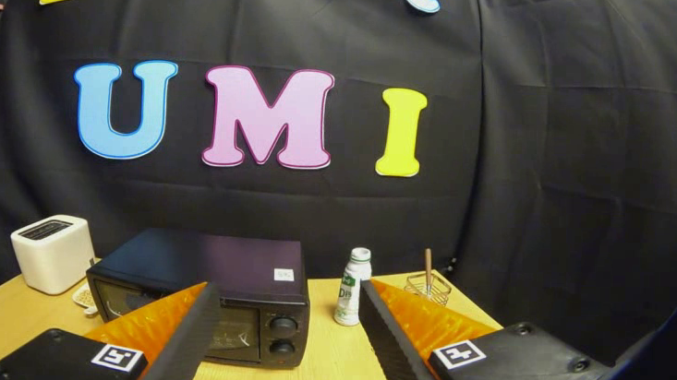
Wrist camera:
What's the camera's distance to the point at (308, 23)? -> Somewhere near 77.0 centimetres.
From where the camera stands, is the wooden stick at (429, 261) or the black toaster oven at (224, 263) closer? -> Pretty sure it's the black toaster oven.
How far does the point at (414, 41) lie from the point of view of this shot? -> 89.4 centimetres, roughly.
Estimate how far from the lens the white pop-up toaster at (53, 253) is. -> That's 41.9 centimetres.
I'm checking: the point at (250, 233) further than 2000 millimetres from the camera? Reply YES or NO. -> NO
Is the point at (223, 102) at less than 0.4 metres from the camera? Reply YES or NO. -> NO
